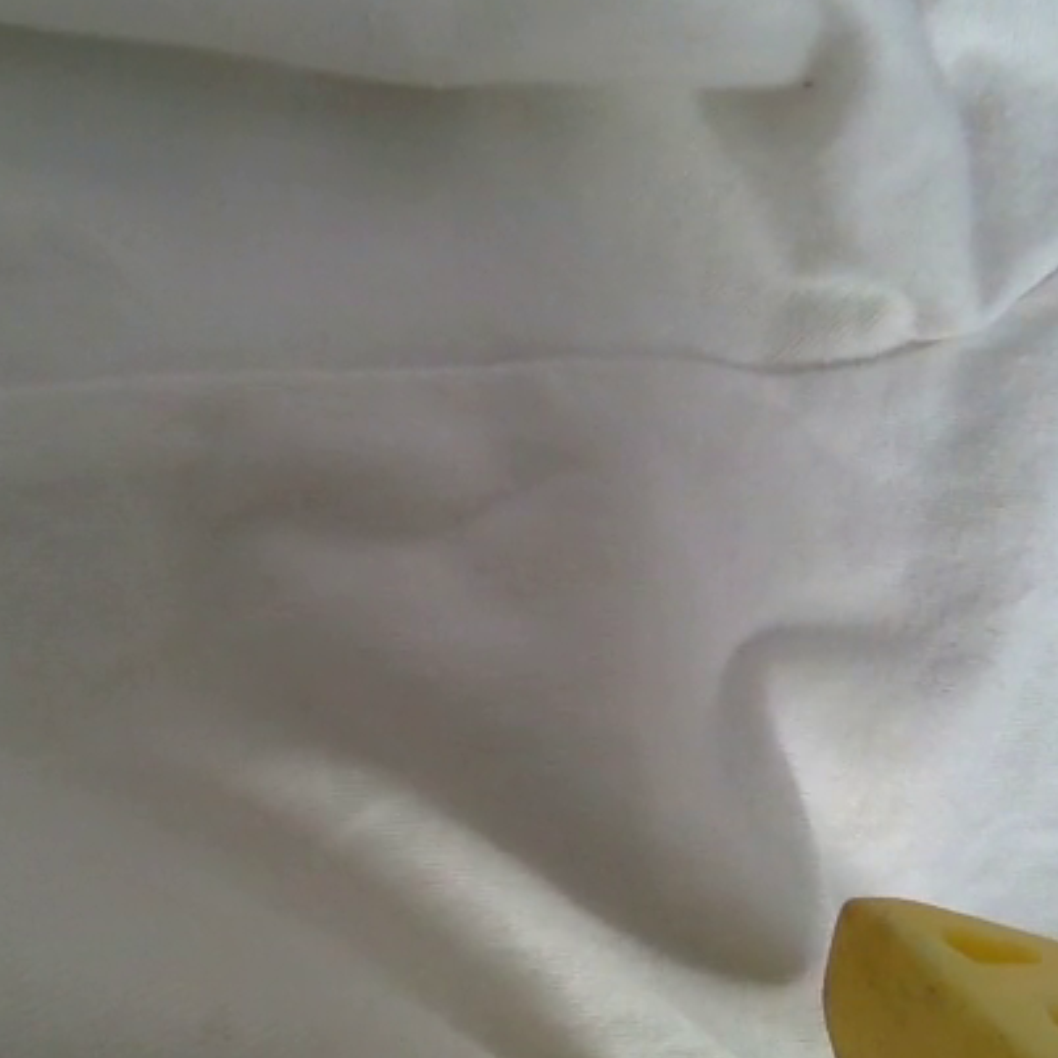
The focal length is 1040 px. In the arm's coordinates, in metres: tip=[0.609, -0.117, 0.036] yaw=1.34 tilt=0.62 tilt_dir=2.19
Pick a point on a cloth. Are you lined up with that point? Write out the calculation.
Cloth: pixel (367, 490)
Going straight down, the gripper lands at: (388, 901)
Offset right in the image ≈ -0.003 m
Offset up in the image ≈ 0.042 m
Image right, in the arm's axes = (cos(yaw), sin(yaw)) = (cos(1.34), sin(1.34)) = (0.229, 0.973)
Image up, in the arm's axes = (-sin(yaw), cos(yaw)) = (-0.973, 0.229)
Move = offset right · image right + offset up · image up = -0.003 · (0.229, 0.973) + 0.042 · (-0.973, 0.229) = (-0.042, 0.007) m
Goal = tip + move = (0.609, -0.117) + (-0.042, 0.007) = (0.567, -0.110) m
Length of the move = √((-0.042)² + 0.007²) = 0.043 m
Lined up (within 0.02 m)? 0.043 ≥ 0.02, so no
